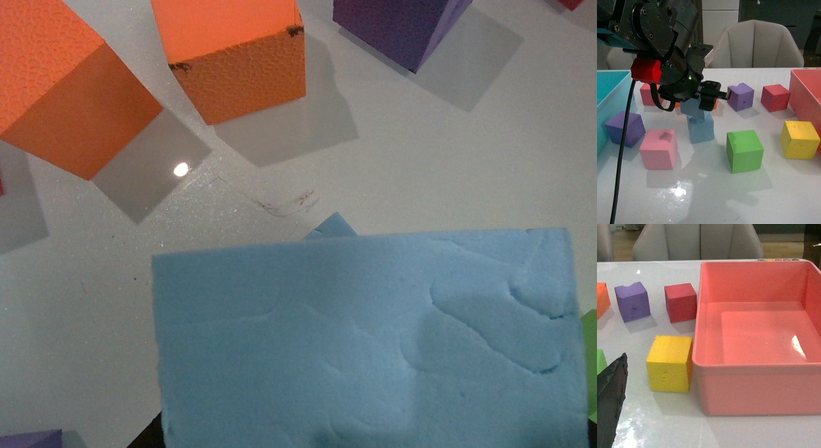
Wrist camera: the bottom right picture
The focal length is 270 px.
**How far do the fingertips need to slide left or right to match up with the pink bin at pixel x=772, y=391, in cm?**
About 7.8 cm to the right, I think.

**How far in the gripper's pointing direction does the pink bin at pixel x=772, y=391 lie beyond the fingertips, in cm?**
Looks like 16.3 cm.

